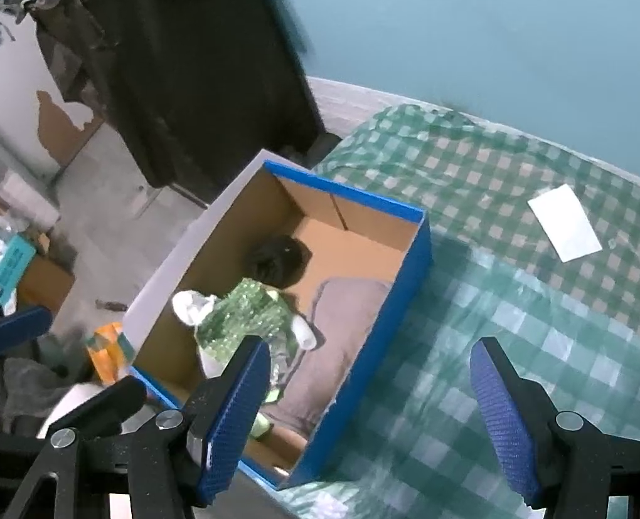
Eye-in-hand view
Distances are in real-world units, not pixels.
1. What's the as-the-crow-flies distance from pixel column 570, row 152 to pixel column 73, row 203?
249.7 cm
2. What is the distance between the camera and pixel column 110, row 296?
158.0 cm
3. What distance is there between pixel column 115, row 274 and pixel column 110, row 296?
11.1 cm
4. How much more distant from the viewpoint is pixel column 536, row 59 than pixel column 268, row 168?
15.4 cm
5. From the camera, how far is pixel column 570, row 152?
77.0 cm
